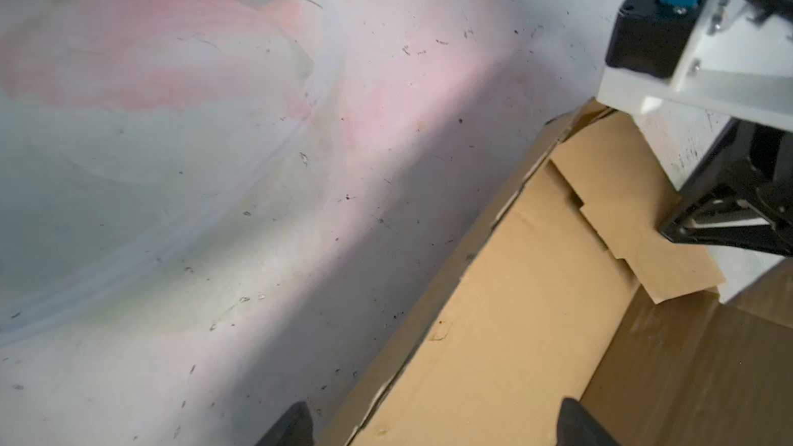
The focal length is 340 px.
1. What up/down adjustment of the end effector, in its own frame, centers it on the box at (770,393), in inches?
Down 3.2in.
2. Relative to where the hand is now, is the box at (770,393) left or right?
Right.
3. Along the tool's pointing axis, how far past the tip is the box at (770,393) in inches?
2.7in.
